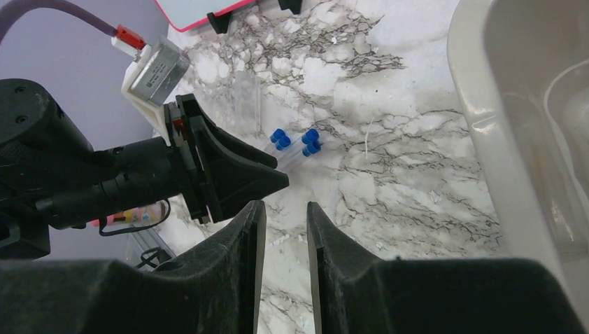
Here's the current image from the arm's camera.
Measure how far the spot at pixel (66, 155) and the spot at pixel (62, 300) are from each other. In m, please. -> 0.218m
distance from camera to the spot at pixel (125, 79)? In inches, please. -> 8.2in
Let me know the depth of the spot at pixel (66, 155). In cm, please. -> 20.5cm
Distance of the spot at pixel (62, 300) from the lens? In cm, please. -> 3.1cm
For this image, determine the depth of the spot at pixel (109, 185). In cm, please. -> 24.2cm
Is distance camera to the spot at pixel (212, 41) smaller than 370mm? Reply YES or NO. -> NO
